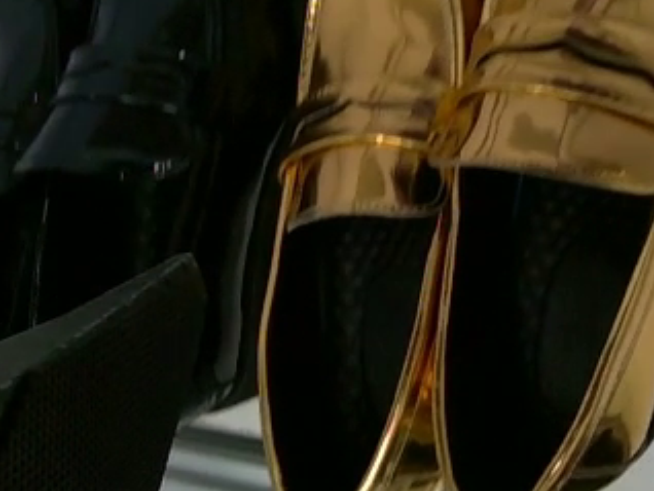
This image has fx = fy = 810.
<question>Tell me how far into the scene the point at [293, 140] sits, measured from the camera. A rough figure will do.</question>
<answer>12 inches.</answer>
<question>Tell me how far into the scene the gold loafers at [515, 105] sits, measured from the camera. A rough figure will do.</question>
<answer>9 inches.</answer>
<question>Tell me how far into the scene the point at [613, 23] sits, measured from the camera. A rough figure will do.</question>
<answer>9 inches.</answer>
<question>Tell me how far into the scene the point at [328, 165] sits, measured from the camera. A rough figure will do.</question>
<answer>11 inches.</answer>
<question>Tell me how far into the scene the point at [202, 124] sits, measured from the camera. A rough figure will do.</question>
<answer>13 inches.</answer>
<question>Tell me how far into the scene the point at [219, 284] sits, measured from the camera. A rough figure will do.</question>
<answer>15 inches.</answer>
